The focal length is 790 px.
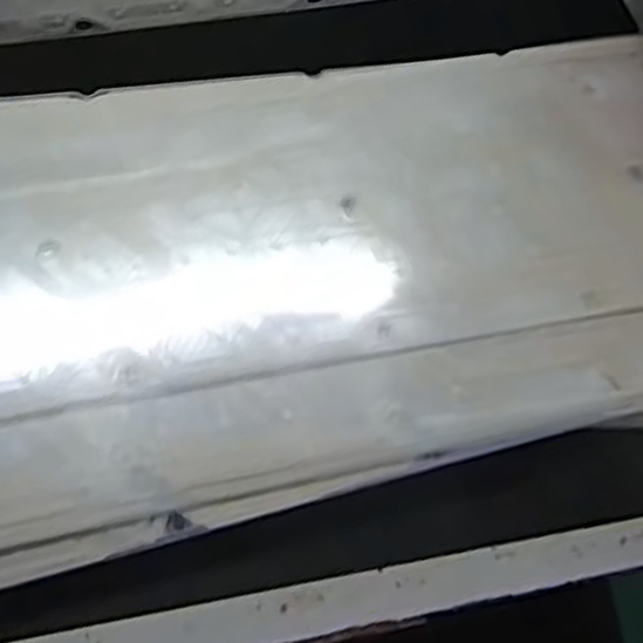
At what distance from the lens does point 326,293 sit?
322mm

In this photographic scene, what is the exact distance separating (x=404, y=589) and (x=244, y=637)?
69mm

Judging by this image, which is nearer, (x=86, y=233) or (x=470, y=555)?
(x=86, y=233)

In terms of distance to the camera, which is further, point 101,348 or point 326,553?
point 326,553

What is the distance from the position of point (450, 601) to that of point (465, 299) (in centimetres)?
12.5

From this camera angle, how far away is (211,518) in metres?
0.31

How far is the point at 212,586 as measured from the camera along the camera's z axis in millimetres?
334

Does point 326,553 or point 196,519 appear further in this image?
point 326,553

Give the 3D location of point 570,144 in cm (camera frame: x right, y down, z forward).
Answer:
(10.7, -7.9, 36.0)

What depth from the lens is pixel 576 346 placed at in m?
0.34

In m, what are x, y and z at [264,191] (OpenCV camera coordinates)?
(-0.024, -0.055, 0.329)

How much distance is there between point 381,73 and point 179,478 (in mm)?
194

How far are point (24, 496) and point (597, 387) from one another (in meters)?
0.22

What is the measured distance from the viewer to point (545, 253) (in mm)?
346

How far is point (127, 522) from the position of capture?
0.30 m

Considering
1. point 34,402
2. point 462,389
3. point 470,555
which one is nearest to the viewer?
point 34,402

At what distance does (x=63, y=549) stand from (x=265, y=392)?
9.3 cm

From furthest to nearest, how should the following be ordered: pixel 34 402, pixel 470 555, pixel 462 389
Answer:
pixel 470 555, pixel 462 389, pixel 34 402

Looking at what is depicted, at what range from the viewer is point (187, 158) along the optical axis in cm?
32.6

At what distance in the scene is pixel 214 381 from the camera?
309 mm

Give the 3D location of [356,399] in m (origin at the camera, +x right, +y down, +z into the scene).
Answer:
(0.012, 0.028, 0.321)

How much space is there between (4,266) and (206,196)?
87mm

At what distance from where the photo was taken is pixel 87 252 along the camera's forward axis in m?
0.31
